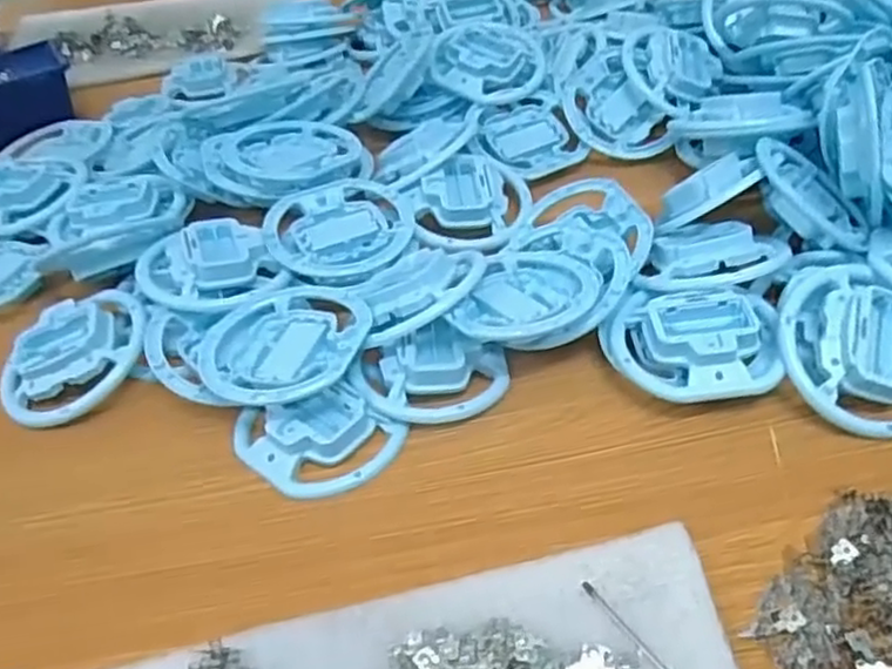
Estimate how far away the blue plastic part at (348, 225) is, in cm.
59.0
